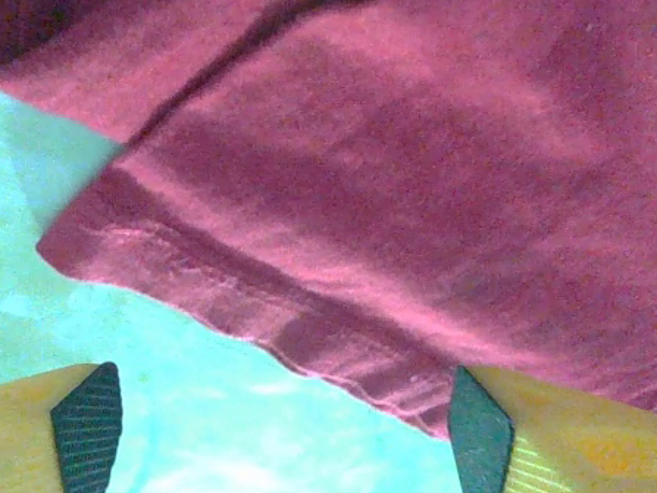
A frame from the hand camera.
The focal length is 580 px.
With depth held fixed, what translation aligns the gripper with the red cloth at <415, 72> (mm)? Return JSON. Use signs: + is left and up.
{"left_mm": -26, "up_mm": 34}
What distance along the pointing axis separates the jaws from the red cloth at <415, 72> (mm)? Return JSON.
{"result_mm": 43}
